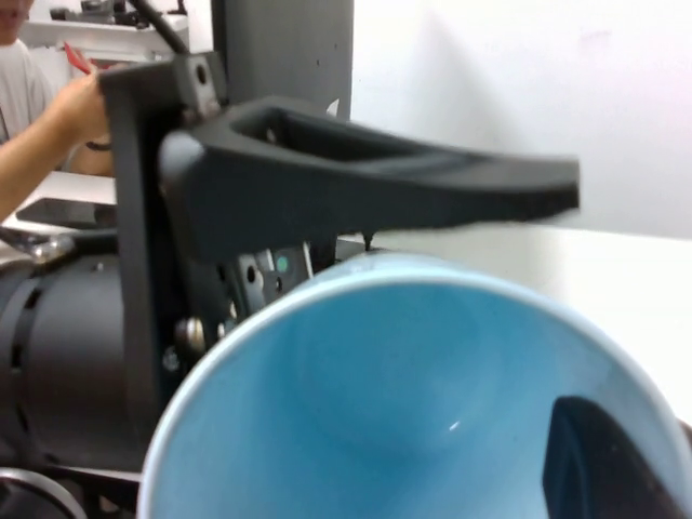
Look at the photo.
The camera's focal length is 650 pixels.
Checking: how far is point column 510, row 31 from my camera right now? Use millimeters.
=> Approximately 845 mm.
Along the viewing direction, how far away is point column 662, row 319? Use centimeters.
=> Maybe 74.2 cm.
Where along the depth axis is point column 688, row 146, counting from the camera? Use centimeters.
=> Roughly 84.7 cm from the viewpoint.
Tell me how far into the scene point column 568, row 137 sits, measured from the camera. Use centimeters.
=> The camera is 88.2 cm from point column 568, row 137.
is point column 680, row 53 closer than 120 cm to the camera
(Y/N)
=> Y
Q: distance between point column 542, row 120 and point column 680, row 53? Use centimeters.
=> They're about 17.7 cm apart.
